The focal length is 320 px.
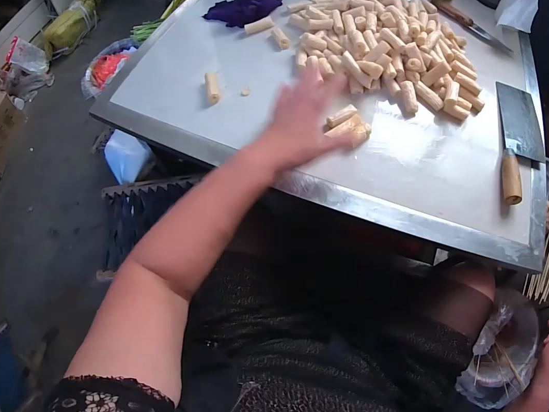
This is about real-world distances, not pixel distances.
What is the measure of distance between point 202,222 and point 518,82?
67.0 cm

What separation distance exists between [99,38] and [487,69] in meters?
1.84

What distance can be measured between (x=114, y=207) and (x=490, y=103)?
0.87 metres

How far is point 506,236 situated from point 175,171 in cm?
73.8

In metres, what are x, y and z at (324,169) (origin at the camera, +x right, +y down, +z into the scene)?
(0.074, -0.053, 0.459)

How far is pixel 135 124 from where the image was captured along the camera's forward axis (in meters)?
0.53

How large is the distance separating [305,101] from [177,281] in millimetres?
279

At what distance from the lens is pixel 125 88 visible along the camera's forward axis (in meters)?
0.56

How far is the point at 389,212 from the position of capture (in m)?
0.43

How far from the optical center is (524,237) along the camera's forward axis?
38.8 cm

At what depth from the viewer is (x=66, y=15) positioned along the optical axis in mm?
1211

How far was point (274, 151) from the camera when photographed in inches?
15.09

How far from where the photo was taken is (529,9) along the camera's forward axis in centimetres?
43.3

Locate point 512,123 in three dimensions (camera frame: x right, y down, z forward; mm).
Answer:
(441, -143, 456)

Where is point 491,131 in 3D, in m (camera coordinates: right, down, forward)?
(0.381, -0.122, 0.456)

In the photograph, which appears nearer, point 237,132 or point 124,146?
point 237,132

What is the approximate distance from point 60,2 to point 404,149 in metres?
2.06

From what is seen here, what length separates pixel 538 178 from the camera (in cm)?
41.9

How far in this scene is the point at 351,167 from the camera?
45.7cm
